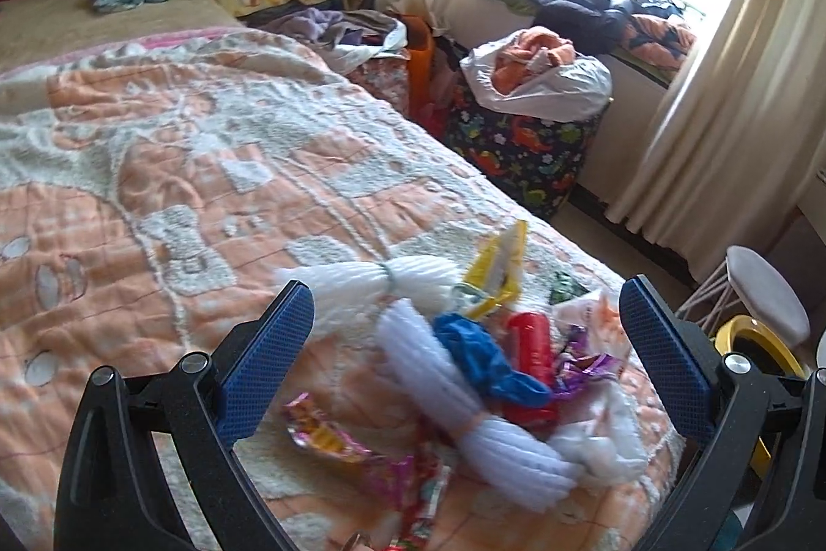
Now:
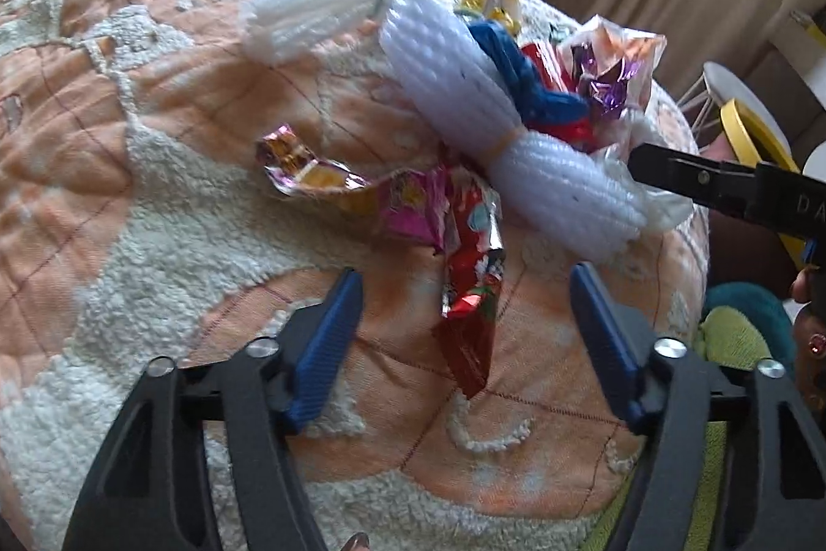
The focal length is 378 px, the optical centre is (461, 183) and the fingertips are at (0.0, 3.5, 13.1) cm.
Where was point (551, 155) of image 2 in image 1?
[498, 440]
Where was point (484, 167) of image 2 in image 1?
[452, 439]
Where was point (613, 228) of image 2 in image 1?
[546, 492]
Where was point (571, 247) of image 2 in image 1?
[513, 501]
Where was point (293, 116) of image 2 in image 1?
[312, 386]
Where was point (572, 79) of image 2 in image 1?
[552, 354]
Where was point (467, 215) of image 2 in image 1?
[422, 485]
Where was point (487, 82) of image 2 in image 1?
[451, 387]
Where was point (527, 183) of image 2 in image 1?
[479, 457]
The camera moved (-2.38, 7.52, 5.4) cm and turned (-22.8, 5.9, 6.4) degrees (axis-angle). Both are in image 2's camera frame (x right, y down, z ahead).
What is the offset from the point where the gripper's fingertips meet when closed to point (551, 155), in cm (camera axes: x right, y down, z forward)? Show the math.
Same point in image 1: (498, 440)
Lens distortion: too large to triangulate
Estimated depth ~ 14.7 cm
Right of the camera = (x - centre x) * depth / focal length = (551 - 461) * 14.7 / 378 = 3.5 cm
Down from the camera = (y - centre y) * depth / focal length = (155 - 183) * 14.7 / 378 = -1.1 cm
From the fingertips = (right, down, depth) - fingertips = (3.5, -1.1, 14.7) - (0.0, 3.5, 13.1) = (3.5, -4.6, 1.6) cm
Between the fingers? no
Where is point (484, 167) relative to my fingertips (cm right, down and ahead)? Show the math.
Same point in image 1: (452, 439)
Lens distortion: too large to triangulate
Estimated depth ~ 16.6 cm
Right of the camera = (x - centre x) * depth / focal length = (484 - 461) * 16.6 / 378 = 1.0 cm
Down from the camera = (y - centre y) * depth / focal length = (167 - 183) * 16.6 / 378 = -0.7 cm
From the fingertips = (right, down, depth) - fingertips = (1.0, -0.7, 16.6) - (0.0, 3.5, 13.1) = (1.0, -4.2, 3.5) cm
Between the fingers? no
